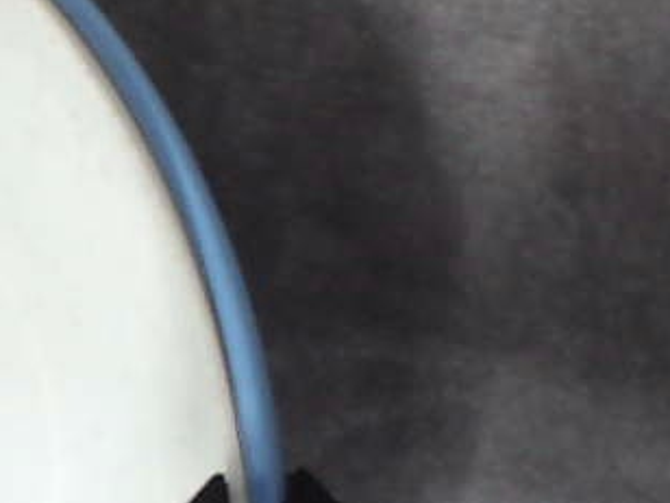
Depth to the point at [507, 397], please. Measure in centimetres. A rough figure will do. 15 centimeters.
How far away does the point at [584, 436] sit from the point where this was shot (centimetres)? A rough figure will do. 14 centimeters.
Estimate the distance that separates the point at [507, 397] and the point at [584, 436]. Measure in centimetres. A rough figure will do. 1 centimeter.
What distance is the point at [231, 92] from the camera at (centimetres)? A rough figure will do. 16 centimeters.
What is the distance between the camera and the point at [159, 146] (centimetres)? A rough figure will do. 13 centimeters.
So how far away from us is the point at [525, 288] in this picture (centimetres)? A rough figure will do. 15 centimeters.
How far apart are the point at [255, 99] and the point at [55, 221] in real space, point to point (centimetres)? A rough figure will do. 4 centimeters.
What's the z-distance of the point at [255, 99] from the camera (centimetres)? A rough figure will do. 16 centimeters.
